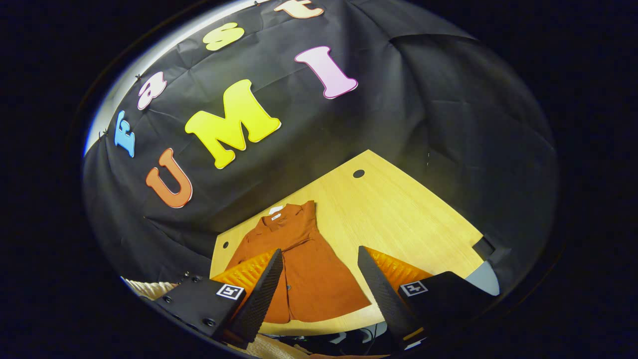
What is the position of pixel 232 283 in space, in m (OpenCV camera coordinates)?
(-0.058, 0.075, 0.074)

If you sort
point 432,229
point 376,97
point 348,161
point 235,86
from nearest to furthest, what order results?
point 432,229, point 235,86, point 376,97, point 348,161

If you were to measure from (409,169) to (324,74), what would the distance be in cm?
79.2

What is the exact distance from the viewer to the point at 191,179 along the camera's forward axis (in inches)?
23.71

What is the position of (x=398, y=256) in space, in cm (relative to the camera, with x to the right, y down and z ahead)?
(20.4, 21.6, 34.2)

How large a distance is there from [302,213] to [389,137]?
0.60 m

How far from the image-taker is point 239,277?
0.08 metres

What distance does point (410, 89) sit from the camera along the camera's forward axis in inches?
22.55

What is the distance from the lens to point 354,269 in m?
0.38

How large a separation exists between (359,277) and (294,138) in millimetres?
625

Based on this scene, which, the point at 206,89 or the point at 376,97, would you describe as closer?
the point at 206,89

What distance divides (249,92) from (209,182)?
0.50 m

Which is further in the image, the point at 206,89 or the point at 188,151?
the point at 188,151

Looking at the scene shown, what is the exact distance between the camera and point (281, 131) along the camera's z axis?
0.62 meters

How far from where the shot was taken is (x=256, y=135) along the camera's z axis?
0.60m

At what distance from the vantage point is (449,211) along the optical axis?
33.8cm

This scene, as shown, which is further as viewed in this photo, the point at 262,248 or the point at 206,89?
the point at 262,248

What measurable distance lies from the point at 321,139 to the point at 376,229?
0.48m

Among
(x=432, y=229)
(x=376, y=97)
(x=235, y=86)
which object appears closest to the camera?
(x=432, y=229)

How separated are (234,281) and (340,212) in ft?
1.73

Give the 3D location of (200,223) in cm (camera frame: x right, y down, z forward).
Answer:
(-72.8, 27.5, 75.4)

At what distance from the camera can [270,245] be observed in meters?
0.59

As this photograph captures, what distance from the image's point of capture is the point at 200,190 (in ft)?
2.13
